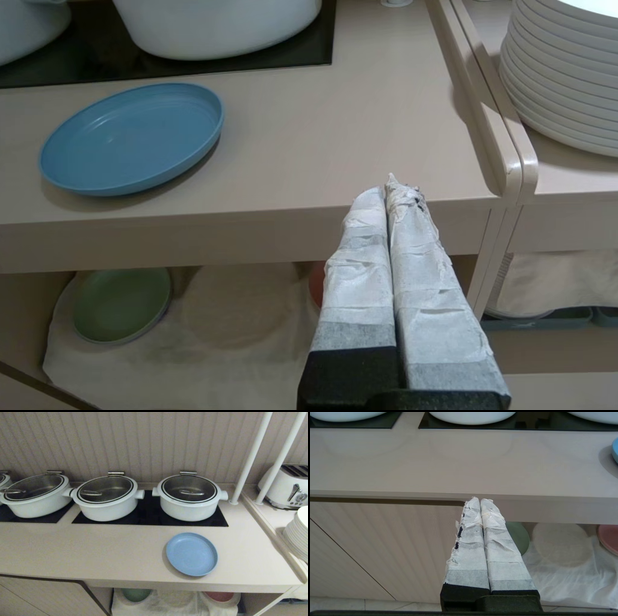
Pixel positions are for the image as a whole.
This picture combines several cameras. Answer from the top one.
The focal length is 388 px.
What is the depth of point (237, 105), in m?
0.480
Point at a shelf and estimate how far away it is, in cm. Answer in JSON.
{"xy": [256, 383], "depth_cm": 74.0}
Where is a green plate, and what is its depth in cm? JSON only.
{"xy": [120, 304], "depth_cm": 79.6}
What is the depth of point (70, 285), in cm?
82.6
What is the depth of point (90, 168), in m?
0.411
